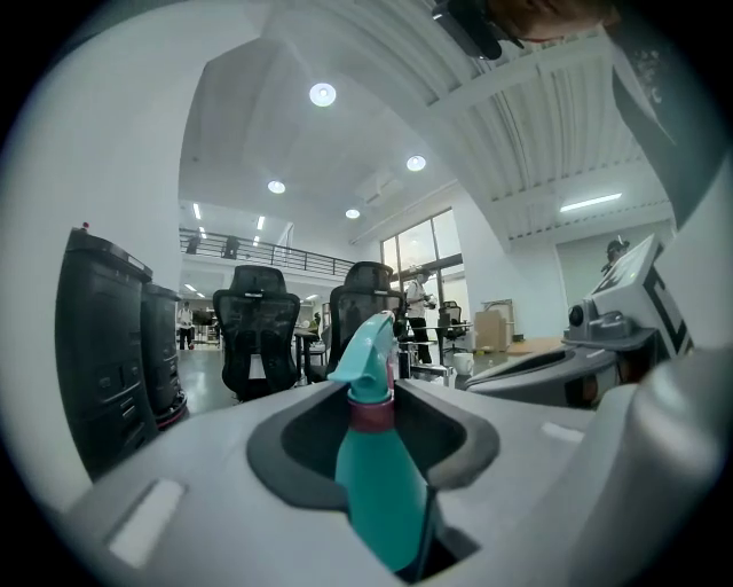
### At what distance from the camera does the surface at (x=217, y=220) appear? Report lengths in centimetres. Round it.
Around 503 cm.

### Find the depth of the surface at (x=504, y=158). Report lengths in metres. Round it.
It's about 1.42 m away.

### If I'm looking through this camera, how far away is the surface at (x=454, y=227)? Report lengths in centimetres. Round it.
Maybe 492 cm.

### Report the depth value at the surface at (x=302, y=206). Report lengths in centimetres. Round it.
The depth is 588 cm.

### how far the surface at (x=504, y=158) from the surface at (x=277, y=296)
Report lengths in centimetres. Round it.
~273 cm

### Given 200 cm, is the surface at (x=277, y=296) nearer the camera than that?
yep

